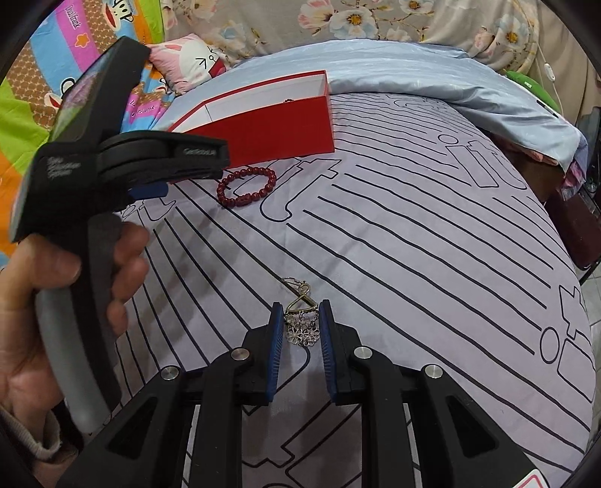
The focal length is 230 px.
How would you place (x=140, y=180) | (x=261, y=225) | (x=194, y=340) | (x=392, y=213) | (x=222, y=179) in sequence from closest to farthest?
(x=140, y=180) < (x=194, y=340) < (x=392, y=213) < (x=261, y=225) < (x=222, y=179)

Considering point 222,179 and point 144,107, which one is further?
point 144,107

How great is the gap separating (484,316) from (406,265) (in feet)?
0.205

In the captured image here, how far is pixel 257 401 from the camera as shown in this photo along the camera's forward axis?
6.1cm

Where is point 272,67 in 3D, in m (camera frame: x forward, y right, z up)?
(0.605, -0.101, 0.635)

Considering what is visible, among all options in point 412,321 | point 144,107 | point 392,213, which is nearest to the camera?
point 412,321

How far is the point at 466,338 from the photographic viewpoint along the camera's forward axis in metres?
0.101

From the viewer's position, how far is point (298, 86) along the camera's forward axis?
0.311 metres

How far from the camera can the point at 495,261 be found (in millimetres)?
120

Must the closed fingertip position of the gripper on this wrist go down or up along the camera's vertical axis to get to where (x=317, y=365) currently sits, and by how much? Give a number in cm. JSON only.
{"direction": "down", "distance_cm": 2.4}

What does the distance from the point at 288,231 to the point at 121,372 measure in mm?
184

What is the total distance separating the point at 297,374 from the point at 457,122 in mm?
369

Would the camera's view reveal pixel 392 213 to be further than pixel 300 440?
Yes

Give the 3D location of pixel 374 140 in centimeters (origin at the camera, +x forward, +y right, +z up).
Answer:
(23.1, 8.1, 12.5)

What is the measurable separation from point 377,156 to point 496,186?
0.126 metres

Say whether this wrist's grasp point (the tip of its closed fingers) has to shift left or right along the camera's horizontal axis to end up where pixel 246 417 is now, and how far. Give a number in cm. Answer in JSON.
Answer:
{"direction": "left", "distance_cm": 3.1}

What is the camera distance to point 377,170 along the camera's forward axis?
197mm

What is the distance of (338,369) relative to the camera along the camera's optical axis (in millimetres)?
70

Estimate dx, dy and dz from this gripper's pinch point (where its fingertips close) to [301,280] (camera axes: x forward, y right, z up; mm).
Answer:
(20, -1, 18)

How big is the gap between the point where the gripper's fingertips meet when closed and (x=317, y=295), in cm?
1.7

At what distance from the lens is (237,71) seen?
72.2 centimetres

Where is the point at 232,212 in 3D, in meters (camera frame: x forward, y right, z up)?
(0.207, -0.064, 0.037)

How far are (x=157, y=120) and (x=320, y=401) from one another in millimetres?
731

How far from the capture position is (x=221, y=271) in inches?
6.63

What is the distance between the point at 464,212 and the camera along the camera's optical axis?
148 millimetres

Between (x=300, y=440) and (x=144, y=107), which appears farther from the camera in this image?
(x=144, y=107)

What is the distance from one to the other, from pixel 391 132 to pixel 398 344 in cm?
23.6
